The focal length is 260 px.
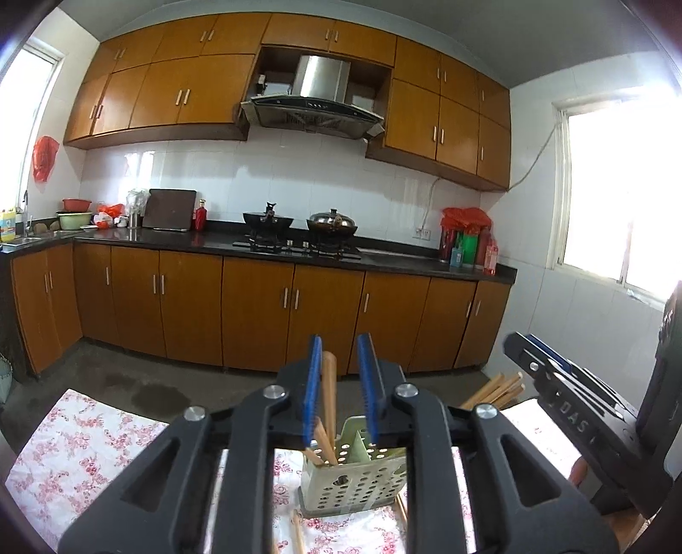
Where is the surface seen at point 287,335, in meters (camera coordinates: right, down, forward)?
(-0.275, 0.305, 1.349)

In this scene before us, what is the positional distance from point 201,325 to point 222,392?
0.37 meters

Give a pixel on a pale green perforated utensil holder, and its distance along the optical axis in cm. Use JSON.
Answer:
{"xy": [356, 482], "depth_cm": 20.4}

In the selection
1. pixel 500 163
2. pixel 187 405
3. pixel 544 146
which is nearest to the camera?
pixel 187 405

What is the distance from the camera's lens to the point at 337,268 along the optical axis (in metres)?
1.32

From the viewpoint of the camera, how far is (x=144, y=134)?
1188mm

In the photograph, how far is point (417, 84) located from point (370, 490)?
1936mm

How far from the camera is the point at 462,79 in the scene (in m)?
1.35

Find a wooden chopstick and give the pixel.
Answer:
(329, 396)

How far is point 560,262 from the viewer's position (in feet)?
4.11

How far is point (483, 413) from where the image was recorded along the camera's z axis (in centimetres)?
6.1

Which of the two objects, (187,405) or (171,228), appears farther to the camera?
(171,228)

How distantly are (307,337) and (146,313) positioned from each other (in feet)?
3.06

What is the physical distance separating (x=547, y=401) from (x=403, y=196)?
1918mm

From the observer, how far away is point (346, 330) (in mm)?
1407

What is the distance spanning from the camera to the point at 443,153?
4.834ft

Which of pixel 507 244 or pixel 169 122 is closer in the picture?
pixel 169 122

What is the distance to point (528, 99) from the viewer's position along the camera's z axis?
1.26m

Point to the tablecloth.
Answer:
(64,460)

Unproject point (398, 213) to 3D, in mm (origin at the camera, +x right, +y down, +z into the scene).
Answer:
(437, -480, 1871)
